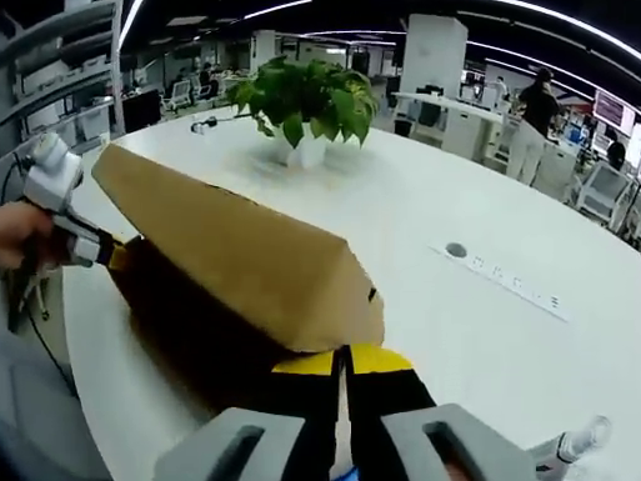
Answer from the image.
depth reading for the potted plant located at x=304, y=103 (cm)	53
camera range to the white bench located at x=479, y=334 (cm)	28
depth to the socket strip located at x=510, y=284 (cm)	35
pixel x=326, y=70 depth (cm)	50
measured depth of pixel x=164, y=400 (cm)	21
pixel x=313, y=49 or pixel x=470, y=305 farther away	pixel x=313, y=49
